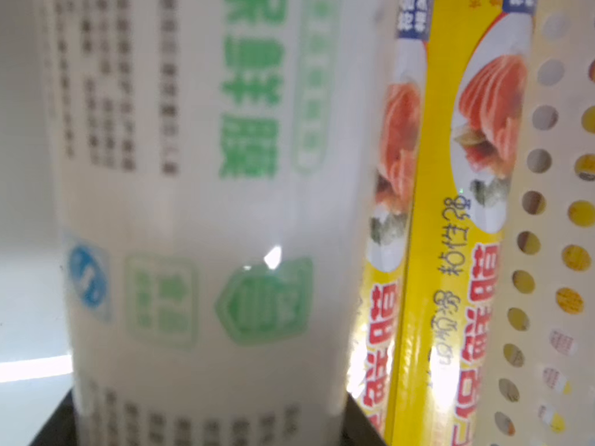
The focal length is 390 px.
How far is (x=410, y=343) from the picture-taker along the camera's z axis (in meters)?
0.164

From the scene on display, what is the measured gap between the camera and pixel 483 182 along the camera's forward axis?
150 millimetres

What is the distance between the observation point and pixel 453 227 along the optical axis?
15.2cm

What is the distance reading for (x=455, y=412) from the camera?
17.5 centimetres

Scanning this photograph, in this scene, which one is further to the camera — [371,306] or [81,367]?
[371,306]

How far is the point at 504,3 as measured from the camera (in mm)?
132

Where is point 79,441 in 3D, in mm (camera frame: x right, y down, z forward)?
(-39, 36, 65)

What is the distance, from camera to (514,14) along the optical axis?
134 mm

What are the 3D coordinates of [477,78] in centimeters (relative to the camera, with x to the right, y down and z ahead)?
(5.6, -4.5, 13.7)

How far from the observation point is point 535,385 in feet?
0.610

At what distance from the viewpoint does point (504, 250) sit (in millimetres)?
180

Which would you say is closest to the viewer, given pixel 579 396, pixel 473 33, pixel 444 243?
pixel 473 33

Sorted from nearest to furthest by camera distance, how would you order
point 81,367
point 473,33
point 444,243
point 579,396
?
point 81,367 < point 473,33 < point 444,243 < point 579,396

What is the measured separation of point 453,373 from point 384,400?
0.092 feet

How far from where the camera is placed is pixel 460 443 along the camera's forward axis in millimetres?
181

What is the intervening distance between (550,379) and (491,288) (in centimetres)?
4.5

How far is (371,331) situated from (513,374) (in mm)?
75

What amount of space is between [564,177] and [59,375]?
0.195 m

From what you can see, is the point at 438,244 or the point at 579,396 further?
the point at 579,396

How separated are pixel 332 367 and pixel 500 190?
0.113 m

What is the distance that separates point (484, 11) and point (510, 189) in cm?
6.1

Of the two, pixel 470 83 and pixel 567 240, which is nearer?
pixel 470 83

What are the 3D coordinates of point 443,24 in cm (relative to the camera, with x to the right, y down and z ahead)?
(4.5, -6.0, 13.1)
